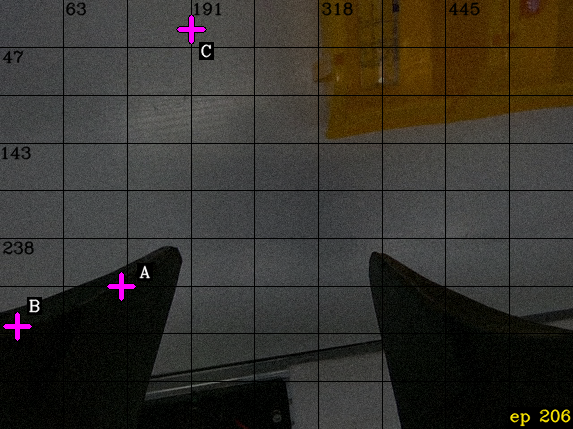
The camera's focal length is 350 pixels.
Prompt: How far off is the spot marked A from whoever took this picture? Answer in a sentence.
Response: The camera is separated from the spot marked A by 3.9 inches.

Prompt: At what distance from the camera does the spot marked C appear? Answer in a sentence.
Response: The camera's distance to the spot marked C comes out to 11.3 inches.

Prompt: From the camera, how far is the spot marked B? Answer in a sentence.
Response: Relative to the camera, the spot marked B sits at a depth of 2.6 inches.

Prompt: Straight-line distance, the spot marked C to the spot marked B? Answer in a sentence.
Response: The 3D distance between the spot marked C and the spot marked B comes to 11.2 inches.

